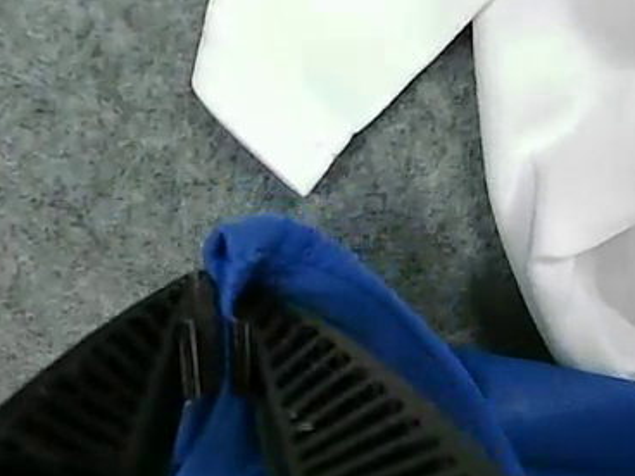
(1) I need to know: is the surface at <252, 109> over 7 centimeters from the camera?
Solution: Yes.
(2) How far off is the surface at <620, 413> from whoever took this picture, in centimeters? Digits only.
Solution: 16
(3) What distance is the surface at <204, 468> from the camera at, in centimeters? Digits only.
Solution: 14
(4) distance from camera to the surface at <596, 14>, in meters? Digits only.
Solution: 0.15
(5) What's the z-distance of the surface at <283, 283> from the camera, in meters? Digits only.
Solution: 0.14
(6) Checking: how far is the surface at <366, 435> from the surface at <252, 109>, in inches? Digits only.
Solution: 3
